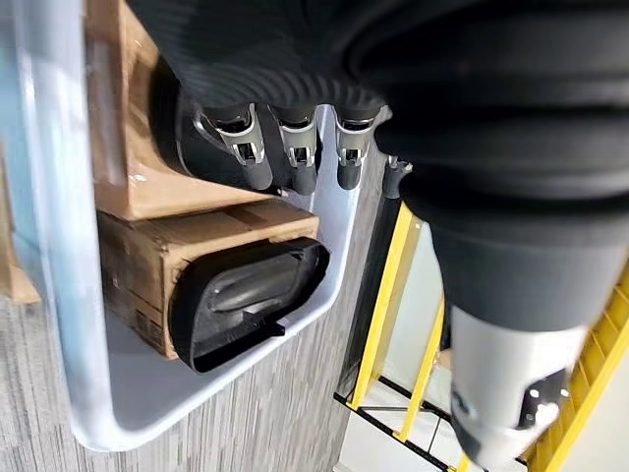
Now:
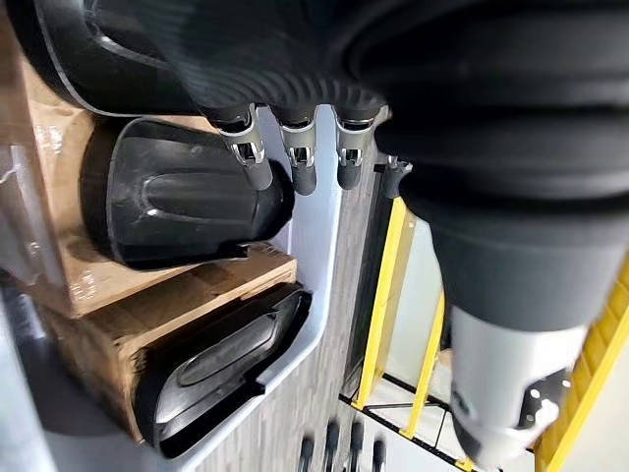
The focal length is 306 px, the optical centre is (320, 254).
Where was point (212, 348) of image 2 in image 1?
[246, 274]
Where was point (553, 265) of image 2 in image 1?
on the gripper
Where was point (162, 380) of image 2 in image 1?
[202, 290]
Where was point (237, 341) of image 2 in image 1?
[266, 276]
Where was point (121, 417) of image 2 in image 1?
[153, 335]
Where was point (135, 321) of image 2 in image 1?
[179, 236]
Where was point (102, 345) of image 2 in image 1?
[148, 254]
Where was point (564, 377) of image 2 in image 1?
on the gripper
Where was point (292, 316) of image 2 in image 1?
[310, 272]
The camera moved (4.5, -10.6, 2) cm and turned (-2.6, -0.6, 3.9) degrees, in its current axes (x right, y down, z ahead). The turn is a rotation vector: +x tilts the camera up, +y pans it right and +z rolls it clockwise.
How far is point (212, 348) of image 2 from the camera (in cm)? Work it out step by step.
In image 1: (246, 274)
Lens distortion: small
Corrected for the turn = (246, 274) rotated by (2.6, 0.6, -3.9) degrees = (251, 265)
Parallax in y = 265 - 348 = -83 px
Pixels from centre = 265 - 254 = 11 px
Depth = (focal length * move down - pixels from centre * move ahead) / parallax = (306 * (-10.6) - 11 * 2) / (-83) = (-3243.6 - 22) / (-83) = -3265.6 / (-83) = 39.3 cm
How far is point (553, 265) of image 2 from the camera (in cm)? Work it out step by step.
In image 1: it moves with the camera, so can't triangulate
Estimated depth ≈ 6.0 cm
